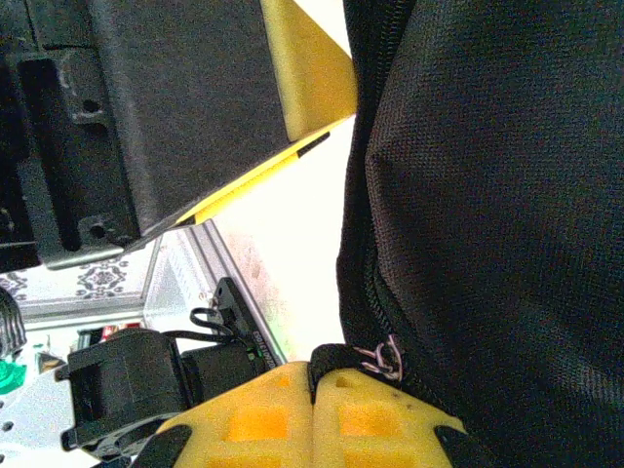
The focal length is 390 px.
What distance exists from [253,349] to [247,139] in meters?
0.307

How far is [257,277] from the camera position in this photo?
0.372 m

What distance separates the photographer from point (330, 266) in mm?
289

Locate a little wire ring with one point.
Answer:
(386, 357)

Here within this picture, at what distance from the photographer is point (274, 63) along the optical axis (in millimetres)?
81

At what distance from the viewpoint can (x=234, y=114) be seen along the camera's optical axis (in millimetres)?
78

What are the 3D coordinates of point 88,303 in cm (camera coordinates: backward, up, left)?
(-64.0, -11.0, 37.7)

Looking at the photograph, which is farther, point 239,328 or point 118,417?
point 239,328

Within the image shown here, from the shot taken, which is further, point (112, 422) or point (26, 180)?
point (112, 422)

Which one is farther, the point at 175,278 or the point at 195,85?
the point at 175,278

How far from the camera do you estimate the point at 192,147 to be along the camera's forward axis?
0.076 metres

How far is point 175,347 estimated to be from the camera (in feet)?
1.065

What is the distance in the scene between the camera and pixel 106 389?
268mm

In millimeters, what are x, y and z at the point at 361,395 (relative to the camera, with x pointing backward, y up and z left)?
(-73, -30, -9)

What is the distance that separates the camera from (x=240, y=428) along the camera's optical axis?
72 mm

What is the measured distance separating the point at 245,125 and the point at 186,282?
470 mm

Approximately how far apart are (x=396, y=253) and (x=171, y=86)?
0.085m
